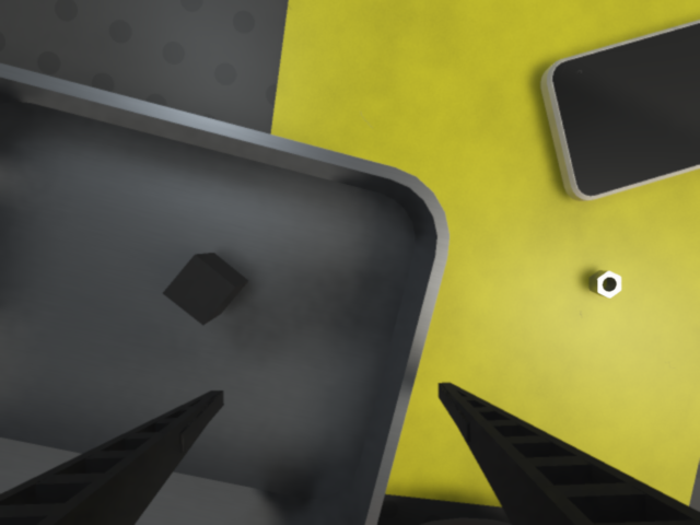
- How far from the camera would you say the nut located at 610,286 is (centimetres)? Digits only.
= 18.3
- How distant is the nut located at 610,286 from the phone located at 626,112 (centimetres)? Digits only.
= 9.3
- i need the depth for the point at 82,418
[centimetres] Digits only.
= 17.6
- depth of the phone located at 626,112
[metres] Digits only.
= 0.172
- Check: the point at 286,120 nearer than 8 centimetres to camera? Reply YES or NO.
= NO
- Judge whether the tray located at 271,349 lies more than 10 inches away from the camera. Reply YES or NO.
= NO
